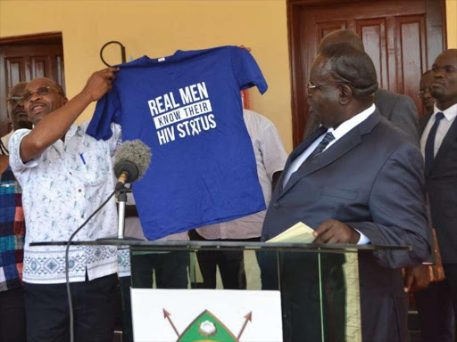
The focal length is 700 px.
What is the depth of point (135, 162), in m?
2.29
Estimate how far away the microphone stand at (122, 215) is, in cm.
220.6
